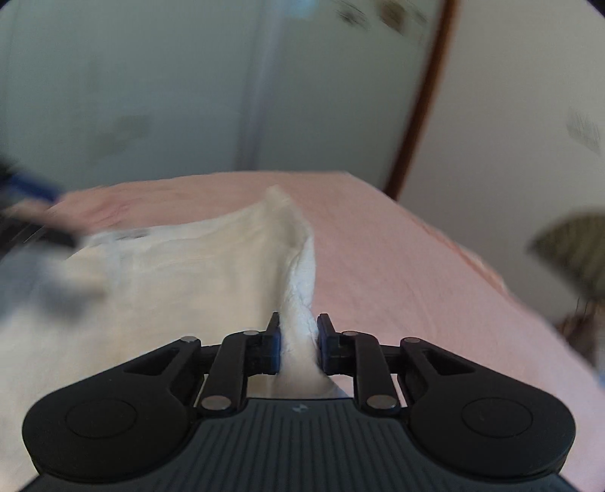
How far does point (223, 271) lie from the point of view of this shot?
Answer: Roughly 223 millimeters.
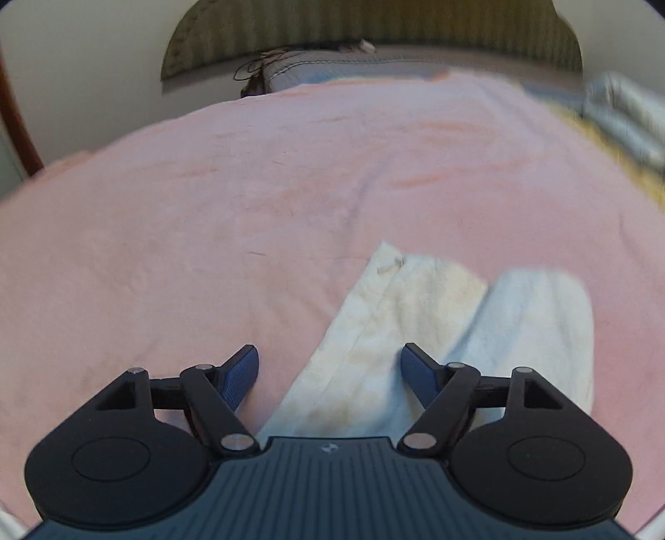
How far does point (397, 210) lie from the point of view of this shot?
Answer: Roughly 188 millimeters.
